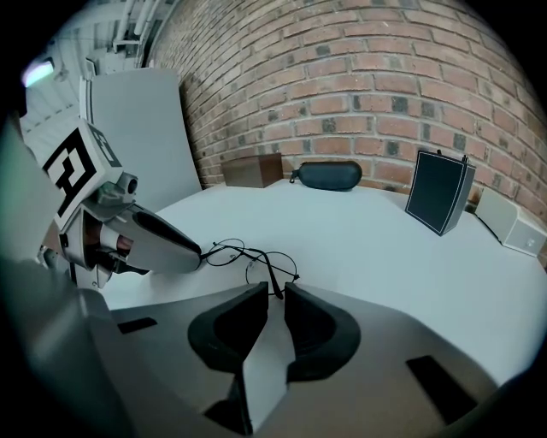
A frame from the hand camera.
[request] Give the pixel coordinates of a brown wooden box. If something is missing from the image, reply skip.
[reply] (251,168)
